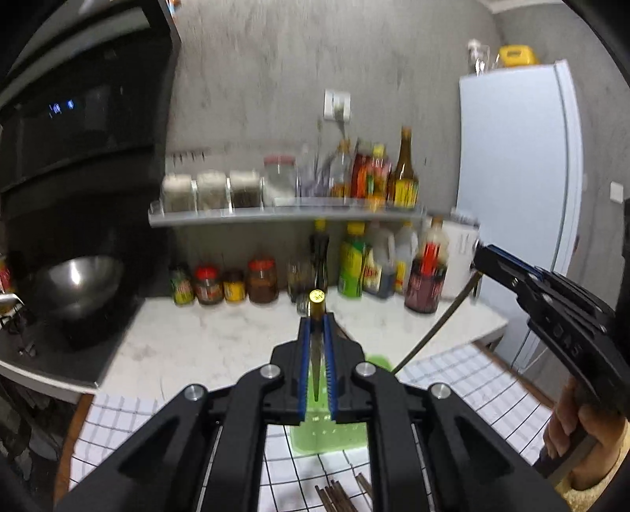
Query: What's the depth of pixel column 169, row 222 in this frame?
Result: 51.0 cm
Query: How far is the checked cloth at pixel column 473, row 390 from where the picture was taken?
Result: 38.4 cm
Query: For this image, determine the depth of pixel column 152, row 207.
Result: 51.2 cm
Query: Say the depth of pixel column 477, row 314.
Result: 69.0 cm
Query: the depth at pixel column 451, row 370?
Result: 45.5 cm
Query: distance camera pixel column 226, row 208
Result: 58.8 cm
